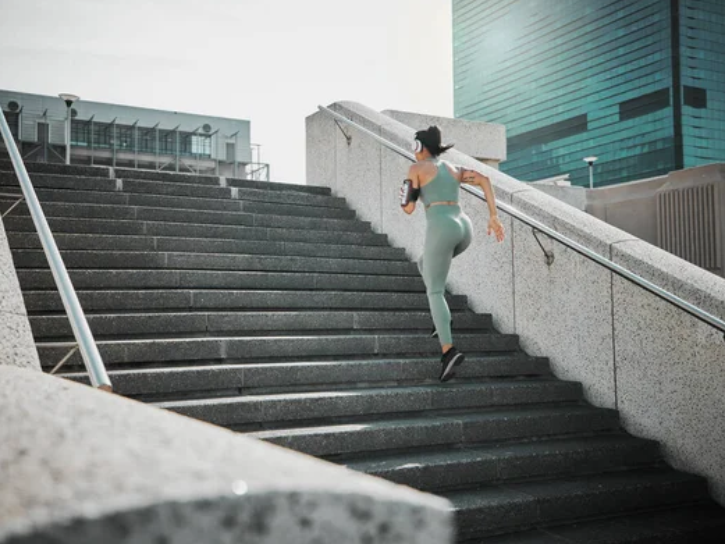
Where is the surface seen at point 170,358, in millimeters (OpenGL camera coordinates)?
(-1419, -637, -4954)

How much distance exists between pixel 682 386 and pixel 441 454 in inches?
72.0

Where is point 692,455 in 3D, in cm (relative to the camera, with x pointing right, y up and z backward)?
(235, -131, -480)

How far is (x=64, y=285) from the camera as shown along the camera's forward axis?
358cm

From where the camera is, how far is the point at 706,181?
1090 centimetres

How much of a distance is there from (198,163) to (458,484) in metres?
36.1

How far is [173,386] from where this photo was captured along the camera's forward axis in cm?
460

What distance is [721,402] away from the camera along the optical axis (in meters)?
4.54

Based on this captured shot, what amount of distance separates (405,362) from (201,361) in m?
1.62

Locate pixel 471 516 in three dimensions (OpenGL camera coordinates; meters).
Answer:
(0.62, -1.41, -3.86)

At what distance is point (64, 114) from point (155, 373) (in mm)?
37426

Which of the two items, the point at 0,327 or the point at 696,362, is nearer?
the point at 0,327

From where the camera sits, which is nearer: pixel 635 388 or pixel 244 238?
pixel 635 388

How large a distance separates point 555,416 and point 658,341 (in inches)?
37.0

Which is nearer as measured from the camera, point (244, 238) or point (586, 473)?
point (586, 473)

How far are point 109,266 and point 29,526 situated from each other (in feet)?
19.3

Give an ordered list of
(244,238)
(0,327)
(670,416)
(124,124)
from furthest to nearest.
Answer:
(124,124)
(244,238)
(670,416)
(0,327)

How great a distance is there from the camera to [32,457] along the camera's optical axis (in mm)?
917

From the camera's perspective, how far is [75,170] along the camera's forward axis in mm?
8308

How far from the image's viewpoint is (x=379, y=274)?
289 inches

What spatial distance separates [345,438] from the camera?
14.4 ft

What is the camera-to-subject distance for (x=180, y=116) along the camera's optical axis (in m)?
41.5

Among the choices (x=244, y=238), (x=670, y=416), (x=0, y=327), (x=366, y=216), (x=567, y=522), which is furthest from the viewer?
(x=366, y=216)
